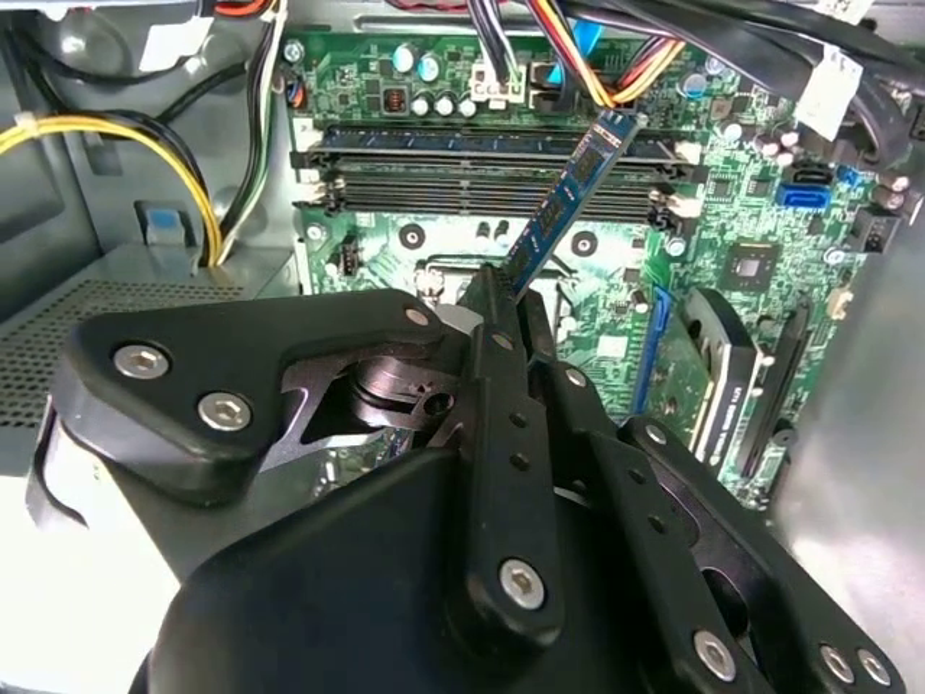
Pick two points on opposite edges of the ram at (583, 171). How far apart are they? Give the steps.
Physical size ~ 5.3 cm
Edge pixels: (509, 277), (625, 113)
Apparent size = sqrt((625 - 509)**2 + (277 - 113)**2) = 201 px
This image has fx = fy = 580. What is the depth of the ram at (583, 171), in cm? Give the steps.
Distance = focal length * physical size / apparent size = 580 * 5.3 / 201 = 15.3 cm
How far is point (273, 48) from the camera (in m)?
0.207
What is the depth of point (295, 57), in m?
0.215
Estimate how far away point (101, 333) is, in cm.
7.4
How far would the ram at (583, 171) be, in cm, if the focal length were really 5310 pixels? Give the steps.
Distance = focal length * physical size / apparent size = 5310 * 5.3 / 201 = 140.0 cm
